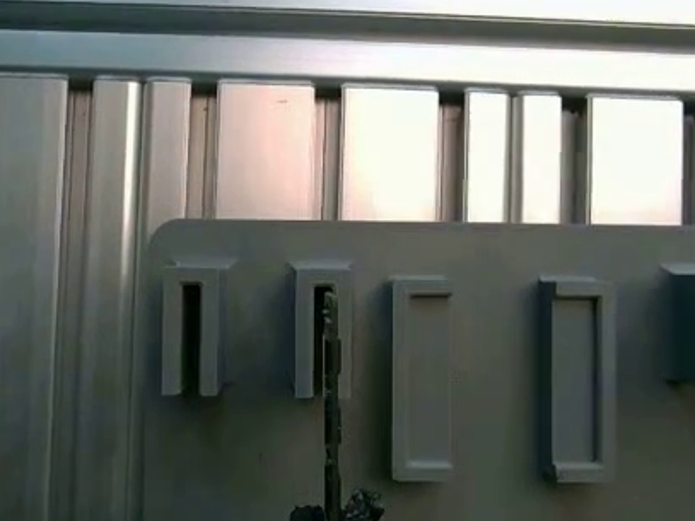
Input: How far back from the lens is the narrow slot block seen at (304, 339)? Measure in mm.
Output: 191 millimeters.
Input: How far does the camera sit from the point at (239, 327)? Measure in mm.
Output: Looks like 204 millimeters.
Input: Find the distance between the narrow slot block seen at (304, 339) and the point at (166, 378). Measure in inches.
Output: 1.6 inches
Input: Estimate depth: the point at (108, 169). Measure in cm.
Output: Its depth is about 20.6 centimeters.
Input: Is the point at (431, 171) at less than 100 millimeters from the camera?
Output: No
